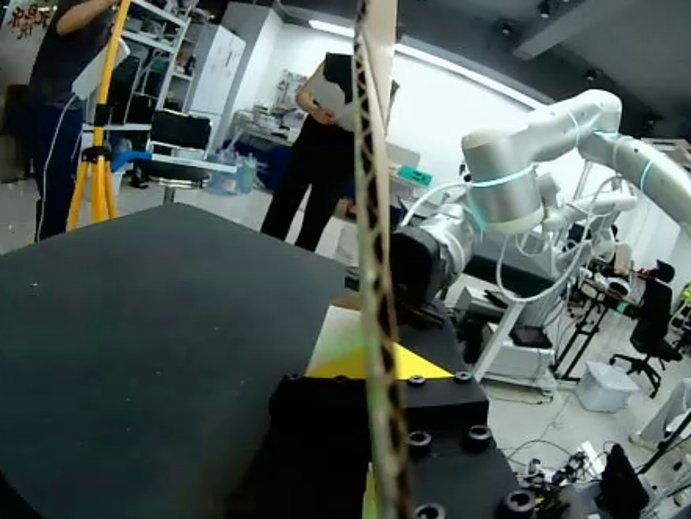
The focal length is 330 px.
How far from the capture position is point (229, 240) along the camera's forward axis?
2.091 feet

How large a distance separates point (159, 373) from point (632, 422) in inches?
106.51

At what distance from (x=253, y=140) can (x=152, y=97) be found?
5.588ft

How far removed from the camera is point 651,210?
12.618 feet

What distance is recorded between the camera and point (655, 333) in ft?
6.05

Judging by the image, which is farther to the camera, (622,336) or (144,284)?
(622,336)

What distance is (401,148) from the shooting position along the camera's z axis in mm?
4502

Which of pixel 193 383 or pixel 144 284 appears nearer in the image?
pixel 193 383

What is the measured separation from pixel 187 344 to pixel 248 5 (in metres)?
5.14

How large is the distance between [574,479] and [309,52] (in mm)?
5510

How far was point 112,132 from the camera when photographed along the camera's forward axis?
96.45 inches

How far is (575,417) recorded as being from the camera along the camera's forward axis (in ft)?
4.93

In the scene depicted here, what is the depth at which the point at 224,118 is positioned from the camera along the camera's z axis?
4.08m

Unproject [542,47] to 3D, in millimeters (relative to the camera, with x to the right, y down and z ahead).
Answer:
(2340, -2521, 2853)

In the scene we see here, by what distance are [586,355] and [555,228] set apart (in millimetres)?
2113

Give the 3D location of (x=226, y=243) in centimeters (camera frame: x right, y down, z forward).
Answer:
(-23.4, -2.7, 62.1)

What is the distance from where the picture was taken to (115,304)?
0.34 metres

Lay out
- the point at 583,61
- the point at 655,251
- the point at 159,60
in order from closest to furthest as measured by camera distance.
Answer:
1. the point at 159,60
2. the point at 583,61
3. the point at 655,251

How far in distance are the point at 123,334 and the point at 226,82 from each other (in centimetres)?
443.3

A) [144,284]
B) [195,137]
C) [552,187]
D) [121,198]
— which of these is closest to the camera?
[144,284]

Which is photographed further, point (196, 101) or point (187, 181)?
point (196, 101)

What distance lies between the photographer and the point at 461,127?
4.33m

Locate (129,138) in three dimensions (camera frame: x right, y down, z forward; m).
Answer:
(-2.308, -1.171, 2.764)
